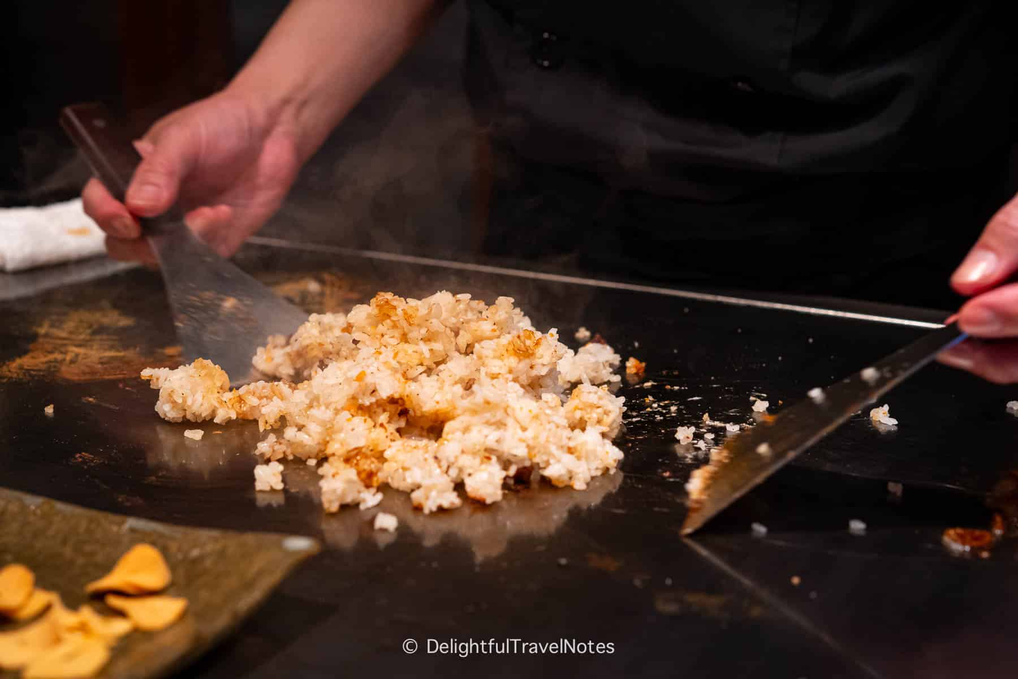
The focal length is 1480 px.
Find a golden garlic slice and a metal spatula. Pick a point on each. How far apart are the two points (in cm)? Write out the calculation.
Golden garlic slice: pixel (136, 573), depth ≈ 50.6 cm
Metal spatula: pixel (188, 263), depth ≈ 77.4 cm
Difference across the image ≈ 12.6 cm
Depth difference = 77.4 - 50.6 = 26.8 cm
Straight-line distance = √(difference across the image² + depth difference²) = √(12.6² + 26.8²) = 29.6 cm
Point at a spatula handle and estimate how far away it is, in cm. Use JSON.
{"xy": [112, 158], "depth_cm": 82.8}
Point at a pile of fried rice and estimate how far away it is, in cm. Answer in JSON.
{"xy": [418, 402], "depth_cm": 61.6}
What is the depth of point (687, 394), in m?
0.68
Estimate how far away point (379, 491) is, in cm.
59.2
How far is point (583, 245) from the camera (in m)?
0.92
